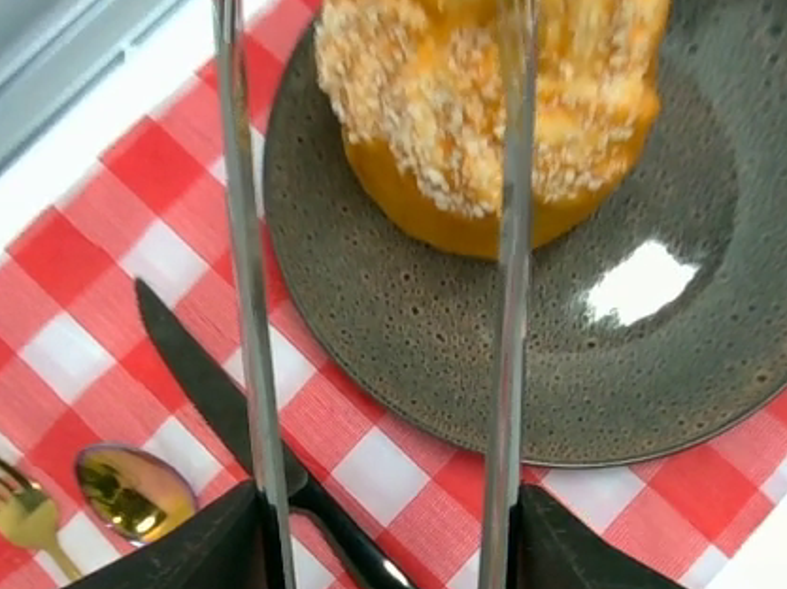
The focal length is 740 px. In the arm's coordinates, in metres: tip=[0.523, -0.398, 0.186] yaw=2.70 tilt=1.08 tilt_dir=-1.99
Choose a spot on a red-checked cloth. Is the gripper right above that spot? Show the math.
Red-checked cloth: at (42, 363)
Going straight down, the gripper lands at: (421, 531)
Gap right in the picture ≈ -0.157 m
Gap up in the picture ≈ 0.071 m
Picture right, in the arm's axes = (cos(yaw), sin(yaw)) = (cos(2.70), sin(2.70)) = (-0.904, 0.427)
Picture up, in the arm's axes = (-sin(yaw), cos(yaw)) = (-0.427, -0.904)
Move = gap right * picture right + gap up * picture up = -0.157 * (-0.904, 0.427) + 0.071 * (-0.427, -0.904) = (0.112, -0.131) m
Target = tip + move = (0.523, -0.398) + (0.112, -0.131) = (0.635, -0.529) m
Length of the move = sqrt(0.112^2 + (-0.131)^2) = 0.172 m
Lined up (within 0.02 m)? 0.172 >= 0.02, so no
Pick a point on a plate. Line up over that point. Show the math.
Plate: at (701, 291)
Going straight down, the gripper lands at: (421, 531)
Gap right in the picture ≈ 0.115 m
Gap up in the picture ≈ 0.093 m
Picture right, in the arm's axes = (cos(yaw), sin(yaw)) = (cos(2.70), sin(2.70)) = (-0.904, 0.427)
Picture up, in the arm's axes = (-sin(yaw), cos(yaw)) = (-0.427, -0.904)
Move = gap right * picture right + gap up * picture up = 0.115 * (-0.904, 0.427) + 0.093 * (-0.427, -0.904) = (-0.144, -0.035) m
Target = tip + move = (0.523, -0.398) + (-0.144, -0.035) = (0.379, -0.433) m
Length of the move = sqrt((-0.144)^2 + (-0.035)^2) = 0.148 m
Lined up before the move (within 0.02 m)? 0.148 >= 0.02, so no
